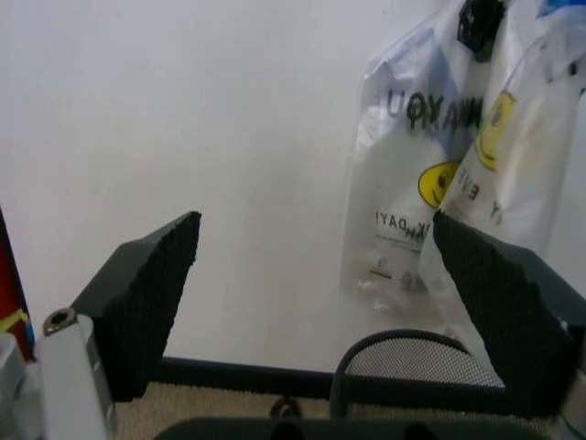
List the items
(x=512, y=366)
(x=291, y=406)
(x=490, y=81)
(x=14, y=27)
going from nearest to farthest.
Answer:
(x=512, y=366), (x=490, y=81), (x=14, y=27), (x=291, y=406)

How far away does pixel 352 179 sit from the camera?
478mm

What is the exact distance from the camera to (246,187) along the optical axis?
0.507 m

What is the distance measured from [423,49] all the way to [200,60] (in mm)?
329

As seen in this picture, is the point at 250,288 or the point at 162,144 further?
the point at 250,288

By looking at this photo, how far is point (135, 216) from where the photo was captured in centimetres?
53.1

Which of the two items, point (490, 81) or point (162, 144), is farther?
point (162, 144)

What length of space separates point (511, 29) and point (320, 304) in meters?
0.423

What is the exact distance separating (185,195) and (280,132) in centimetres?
18.6

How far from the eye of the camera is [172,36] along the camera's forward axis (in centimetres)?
44.6

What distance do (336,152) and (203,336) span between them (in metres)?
0.378

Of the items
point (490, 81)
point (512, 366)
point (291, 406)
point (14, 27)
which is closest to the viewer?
point (512, 366)

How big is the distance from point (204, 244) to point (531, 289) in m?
0.513

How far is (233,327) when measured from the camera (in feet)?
1.930

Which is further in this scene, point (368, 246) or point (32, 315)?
point (32, 315)

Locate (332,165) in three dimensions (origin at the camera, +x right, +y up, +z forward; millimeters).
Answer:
(64, 67, 490)

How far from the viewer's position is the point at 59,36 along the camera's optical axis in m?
0.452

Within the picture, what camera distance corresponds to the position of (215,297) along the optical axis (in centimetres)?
57.1

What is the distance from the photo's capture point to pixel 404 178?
46.9cm

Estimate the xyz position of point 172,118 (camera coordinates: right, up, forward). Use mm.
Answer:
(-197, 123, 480)

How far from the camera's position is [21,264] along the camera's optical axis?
1.878ft

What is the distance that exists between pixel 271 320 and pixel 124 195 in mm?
316

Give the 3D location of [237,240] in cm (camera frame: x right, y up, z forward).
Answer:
(-10.1, -2.8, 53.5)
